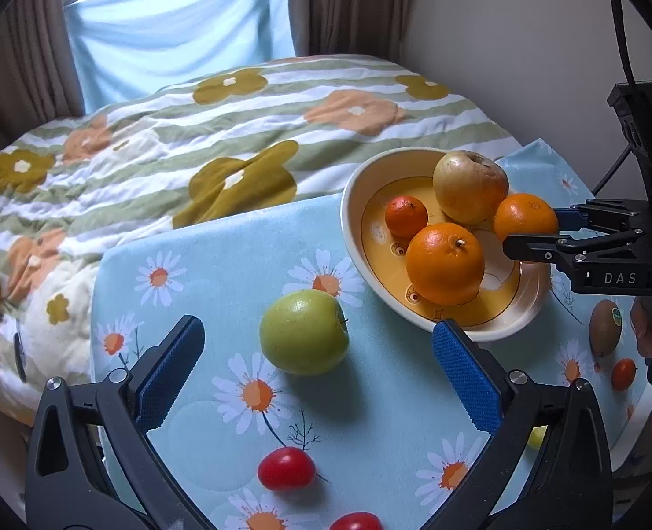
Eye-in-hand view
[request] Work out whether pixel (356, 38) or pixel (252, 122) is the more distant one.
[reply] Pixel (356, 38)
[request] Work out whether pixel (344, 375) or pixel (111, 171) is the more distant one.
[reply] Pixel (111, 171)
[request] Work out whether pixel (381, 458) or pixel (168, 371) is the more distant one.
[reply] Pixel (381, 458)
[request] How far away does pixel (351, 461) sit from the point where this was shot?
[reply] Approximately 14.5 cm
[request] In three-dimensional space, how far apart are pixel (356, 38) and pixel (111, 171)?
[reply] Approximately 124.5 cm
